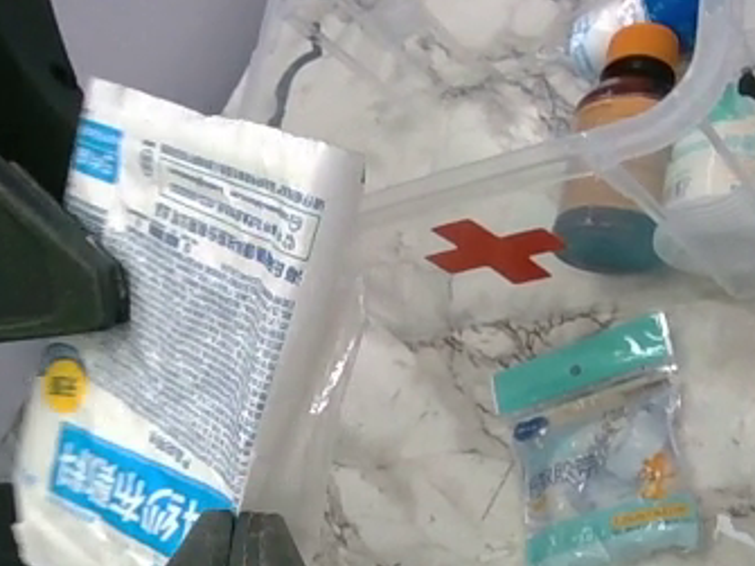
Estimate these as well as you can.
Q1. After the wrist spins the camera 360 degrees about its viewing axis, where does the brown bottle at (607, 233) appear, left or right?
A. right
B. left
A1. A

Q2. In a coordinate system for this image where y increases upward, would the red cross get a lower y value than the teal-topped packet at (593, 407)?
A. no
B. yes
A2. A

Q3. A tray lid slides in from the camera's right side. Which is hidden last: the teal-topped packet at (593, 407) or the red cross?
A. the red cross
B. the teal-topped packet
A3. A

Q4. To push the teal-topped packet at (593, 407) away from the red cross, which side of the teal-topped packet at (593, 407) does my hand go on, left or right, from the camera's view?
A. left
B. right
A4. A

Q5. Cutting away the image from the top down, is the teal-topped packet at (593, 407) gone before the red cross?
A. yes
B. no
A5. B

